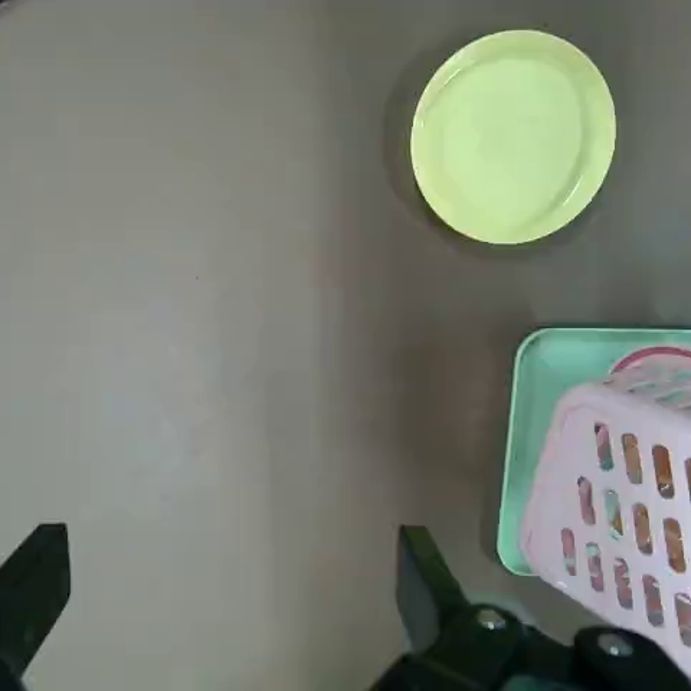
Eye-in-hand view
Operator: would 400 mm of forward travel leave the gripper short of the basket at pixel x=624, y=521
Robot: No
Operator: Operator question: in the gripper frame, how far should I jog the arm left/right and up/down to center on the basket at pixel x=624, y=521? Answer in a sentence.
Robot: It's 250 mm to the right and 92 mm down in the gripper's frame.
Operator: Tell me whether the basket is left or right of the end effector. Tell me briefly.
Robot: Easy: right.
